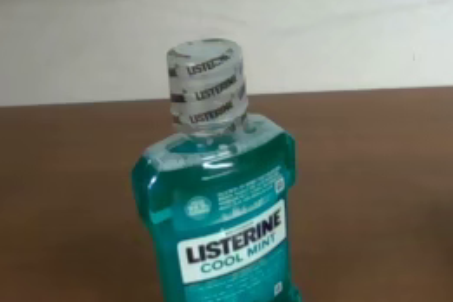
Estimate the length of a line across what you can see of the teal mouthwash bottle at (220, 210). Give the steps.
Real size ≈ 6.8 cm
Opposite edges: (140, 214), (286, 208)
Apparent size = √((286 - 140)² + (214 - 208)²) = 146 px
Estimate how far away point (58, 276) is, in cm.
37.7
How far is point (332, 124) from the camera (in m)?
0.55
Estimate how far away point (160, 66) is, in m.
0.61
